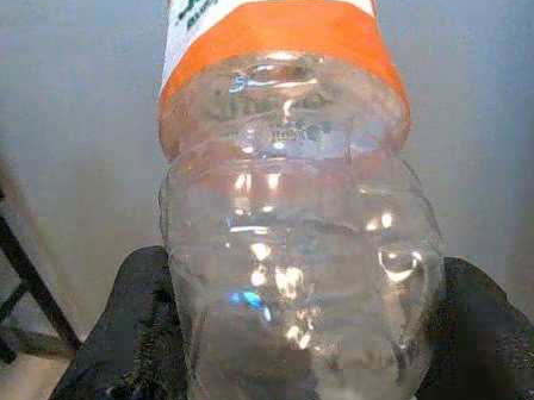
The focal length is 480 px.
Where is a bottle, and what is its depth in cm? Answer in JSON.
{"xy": [299, 230], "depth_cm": 7.3}
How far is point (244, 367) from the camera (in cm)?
7.0
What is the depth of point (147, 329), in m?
0.069
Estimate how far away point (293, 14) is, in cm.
8.6
